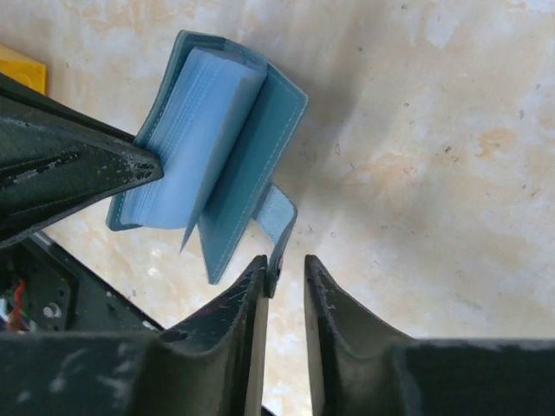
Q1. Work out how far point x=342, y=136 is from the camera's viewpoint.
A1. I'd estimate 19.3 cm.

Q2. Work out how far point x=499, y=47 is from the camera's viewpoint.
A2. I'd estimate 15.2 cm.

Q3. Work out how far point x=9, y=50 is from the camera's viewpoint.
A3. I'd estimate 30.7 cm.

